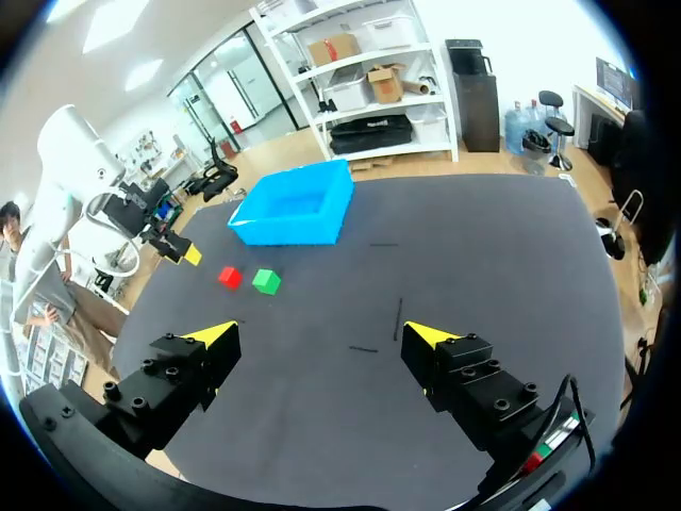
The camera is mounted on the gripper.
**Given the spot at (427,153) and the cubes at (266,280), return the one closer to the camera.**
cubes at (266,280)

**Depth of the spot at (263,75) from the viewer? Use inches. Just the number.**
108.8

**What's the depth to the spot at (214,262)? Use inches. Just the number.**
19.8

